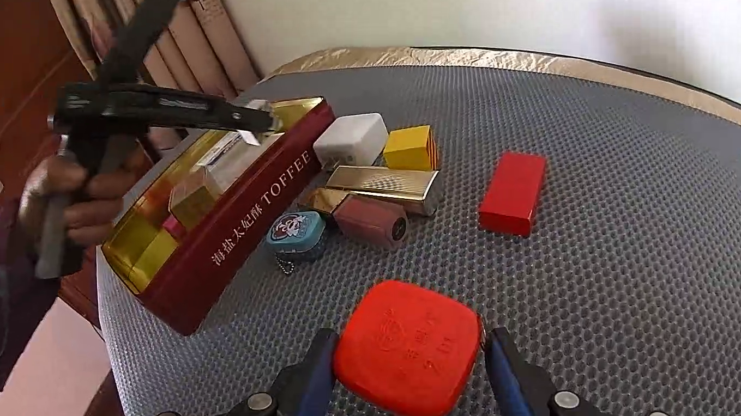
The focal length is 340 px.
which direction does the red block located at <513, 194> need to be dragged to reach the gold bar, right or left? left
Does the red block located at <513, 194> exceed the width that fits between gripper fingers opened to 77mm? Write 1 for yes and 0 for no. 0
Quick one: is the orange-red rounded square case located at <408, 349> farther from the lens than the red block located at <513, 194>, or closer? closer
Relative to the photo, should the orange-red rounded square case located at <408, 349> be pushed down or up so it arrives at the white plug charger? up
Judging by depth from the camera, is the orange-red rounded square case located at <408, 349> closer or farther than the pink cylinder? closer
Getting the tin located at <239, 229> to the yellow block located at <411, 147> means moving it which way on screen, right or left? right
To put the orange-red rounded square case located at <408, 349> at the tin located at <239, 229>, which way in the frame must it move? Answer with up or down. up
